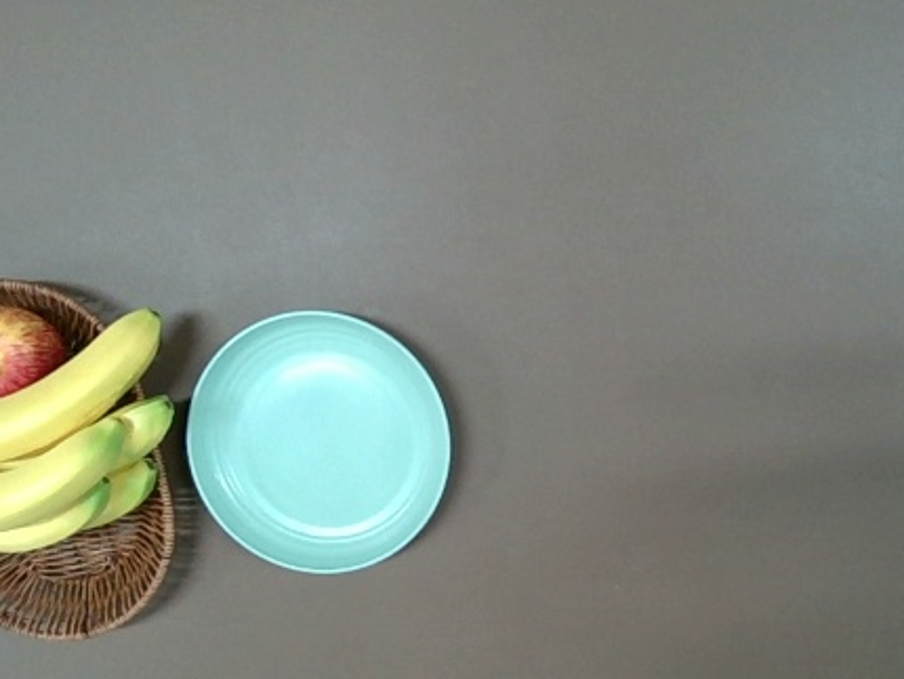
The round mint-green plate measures 7.8 inches across.
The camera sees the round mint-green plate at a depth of 24.6 inches.
